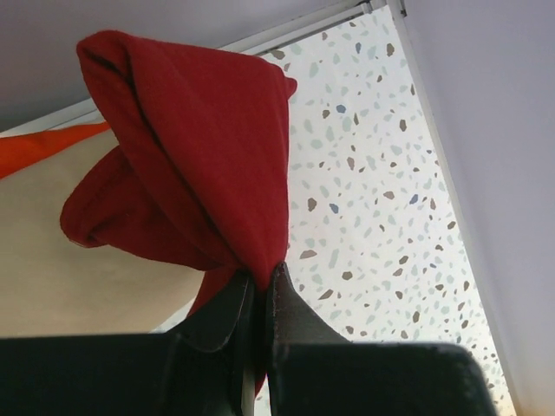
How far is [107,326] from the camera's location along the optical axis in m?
0.312

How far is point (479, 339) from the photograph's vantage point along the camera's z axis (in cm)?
66.9

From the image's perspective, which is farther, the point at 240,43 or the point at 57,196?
the point at 240,43

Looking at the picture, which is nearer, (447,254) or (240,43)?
(240,43)

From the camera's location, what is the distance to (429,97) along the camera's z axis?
551 mm

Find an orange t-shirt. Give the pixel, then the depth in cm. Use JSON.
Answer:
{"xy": [35, 149], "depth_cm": 30.3}

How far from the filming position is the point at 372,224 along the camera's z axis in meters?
0.536

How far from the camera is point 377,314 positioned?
560 mm

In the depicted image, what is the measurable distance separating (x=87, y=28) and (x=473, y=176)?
57.6 centimetres

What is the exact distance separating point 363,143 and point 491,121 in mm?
182

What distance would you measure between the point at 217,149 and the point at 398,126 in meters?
0.468

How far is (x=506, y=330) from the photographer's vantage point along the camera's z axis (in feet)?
2.244

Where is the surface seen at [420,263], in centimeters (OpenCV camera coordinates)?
(23.8, 9.1, 58.4)

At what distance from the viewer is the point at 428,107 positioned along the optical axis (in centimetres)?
55.8

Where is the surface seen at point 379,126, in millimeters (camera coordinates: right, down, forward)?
(149, -130, 522)

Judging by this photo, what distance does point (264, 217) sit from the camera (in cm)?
13.8

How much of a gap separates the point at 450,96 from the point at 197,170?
0.517 meters
